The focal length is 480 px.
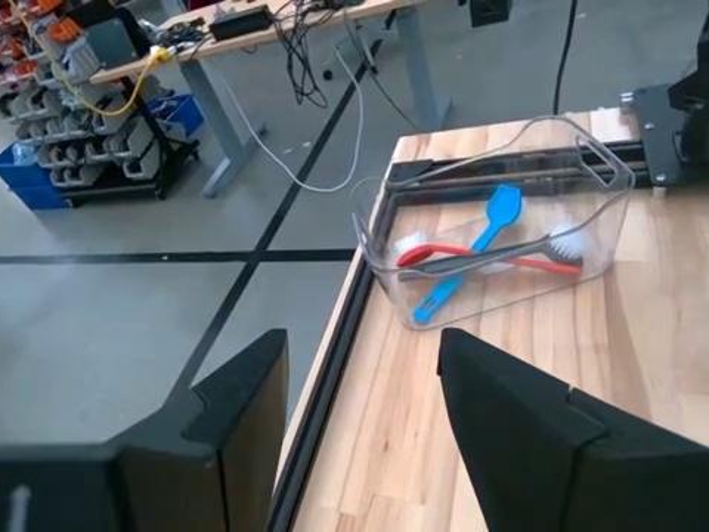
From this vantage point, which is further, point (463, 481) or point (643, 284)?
point (643, 284)

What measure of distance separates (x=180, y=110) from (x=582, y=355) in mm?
3299

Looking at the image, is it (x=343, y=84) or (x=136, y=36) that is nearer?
(x=136, y=36)

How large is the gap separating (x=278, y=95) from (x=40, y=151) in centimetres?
161.4

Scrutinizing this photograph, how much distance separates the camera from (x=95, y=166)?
2.839 meters

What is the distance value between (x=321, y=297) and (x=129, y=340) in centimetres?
87.6

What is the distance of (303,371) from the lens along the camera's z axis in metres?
1.608

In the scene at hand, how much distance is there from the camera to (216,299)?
202.0cm

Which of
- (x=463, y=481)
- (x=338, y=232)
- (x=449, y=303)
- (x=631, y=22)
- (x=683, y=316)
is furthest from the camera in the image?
(x=631, y=22)

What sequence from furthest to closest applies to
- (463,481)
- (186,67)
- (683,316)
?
(186,67) → (683,316) → (463,481)

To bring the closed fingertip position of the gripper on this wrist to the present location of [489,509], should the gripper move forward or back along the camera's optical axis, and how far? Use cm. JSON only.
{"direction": "back", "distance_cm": 2.6}

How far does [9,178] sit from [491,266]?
3.628 metres

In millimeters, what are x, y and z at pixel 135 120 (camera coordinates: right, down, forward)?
(-1253, -830, 2645)

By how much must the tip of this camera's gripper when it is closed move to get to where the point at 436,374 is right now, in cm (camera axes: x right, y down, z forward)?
(7.7, 8.7, 36.8)

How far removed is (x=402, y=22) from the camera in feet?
6.584

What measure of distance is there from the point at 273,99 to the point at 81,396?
7.834 ft

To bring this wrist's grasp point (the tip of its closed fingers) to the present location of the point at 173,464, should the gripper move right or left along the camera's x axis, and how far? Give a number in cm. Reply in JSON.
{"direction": "left", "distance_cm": 2.0}

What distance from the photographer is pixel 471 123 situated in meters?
2.399

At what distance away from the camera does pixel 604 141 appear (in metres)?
0.645

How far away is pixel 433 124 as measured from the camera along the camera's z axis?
92.76 inches

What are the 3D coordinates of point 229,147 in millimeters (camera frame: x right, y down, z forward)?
(-739, -700, 2779)

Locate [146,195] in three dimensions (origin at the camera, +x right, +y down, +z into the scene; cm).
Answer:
(-130.7, -44.1, 292.3)

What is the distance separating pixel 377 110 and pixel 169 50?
1221mm

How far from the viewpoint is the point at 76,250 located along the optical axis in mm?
2705

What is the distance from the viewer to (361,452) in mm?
441

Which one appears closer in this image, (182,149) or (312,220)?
(312,220)

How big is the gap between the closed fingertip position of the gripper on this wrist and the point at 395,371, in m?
0.394
